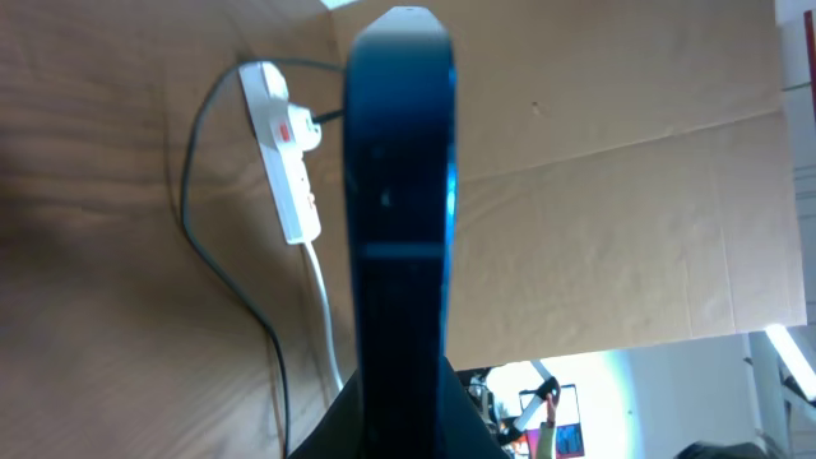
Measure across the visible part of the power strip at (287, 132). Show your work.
Actual size ≈ 20.4 cm
Edges: (268, 62), (317, 235)
Apparent size = √((317 − 268)² + (235 − 62)²) = 180 px
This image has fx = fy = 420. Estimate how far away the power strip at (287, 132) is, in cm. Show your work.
Depth = focal length × actual size ÷ apparent size = 420 × 20.4 ÷ 180 = 47.6 cm
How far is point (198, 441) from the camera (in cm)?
29.3
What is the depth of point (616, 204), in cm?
82.5
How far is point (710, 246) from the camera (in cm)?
80.6
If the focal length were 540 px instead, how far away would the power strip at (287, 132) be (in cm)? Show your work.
Depth = focal length × actual size ÷ apparent size = 540 × 20.4 ÷ 180 = 61.2 cm
